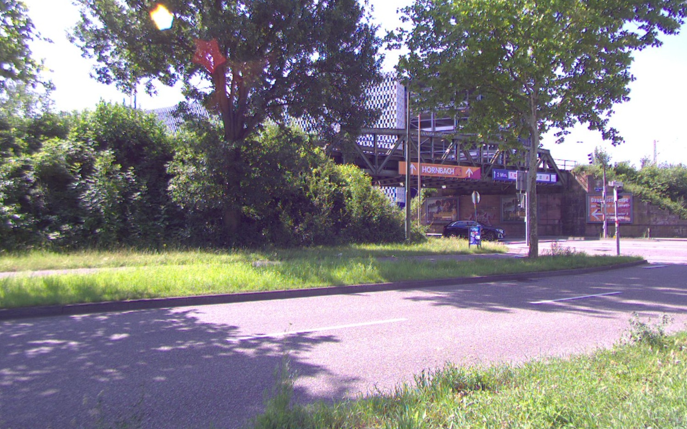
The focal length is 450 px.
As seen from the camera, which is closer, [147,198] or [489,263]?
[489,263]

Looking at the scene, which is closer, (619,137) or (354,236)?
(619,137)

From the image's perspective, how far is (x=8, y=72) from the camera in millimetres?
8609

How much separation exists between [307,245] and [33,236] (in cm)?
1112

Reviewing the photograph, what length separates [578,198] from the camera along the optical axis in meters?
46.0

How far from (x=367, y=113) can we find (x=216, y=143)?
6.86m

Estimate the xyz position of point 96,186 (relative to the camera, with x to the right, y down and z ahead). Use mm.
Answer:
(-10782, -1193, 19634)

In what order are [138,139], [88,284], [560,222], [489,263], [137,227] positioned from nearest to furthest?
1. [88,284]
2. [489,263]
3. [137,227]
4. [138,139]
5. [560,222]

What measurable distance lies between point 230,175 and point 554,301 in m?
15.2

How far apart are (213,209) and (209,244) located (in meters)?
2.55

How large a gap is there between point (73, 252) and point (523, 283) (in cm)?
1561

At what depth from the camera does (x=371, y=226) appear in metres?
24.9

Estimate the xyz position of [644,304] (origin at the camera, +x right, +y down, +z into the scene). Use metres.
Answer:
(5.34, 1.54, 8.07)

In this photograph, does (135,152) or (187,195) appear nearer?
(187,195)

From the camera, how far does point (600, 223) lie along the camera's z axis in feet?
126

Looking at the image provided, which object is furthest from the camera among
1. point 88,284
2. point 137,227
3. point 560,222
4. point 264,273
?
point 560,222

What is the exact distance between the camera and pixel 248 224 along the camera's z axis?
834 inches

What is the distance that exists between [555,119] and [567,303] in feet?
44.0

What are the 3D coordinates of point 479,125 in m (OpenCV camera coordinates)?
(5.51, -3.47, 18.30)

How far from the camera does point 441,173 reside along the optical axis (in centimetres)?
3900

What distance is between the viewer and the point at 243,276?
998 cm

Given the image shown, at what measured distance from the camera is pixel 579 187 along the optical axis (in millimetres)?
46116

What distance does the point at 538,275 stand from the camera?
13.1m
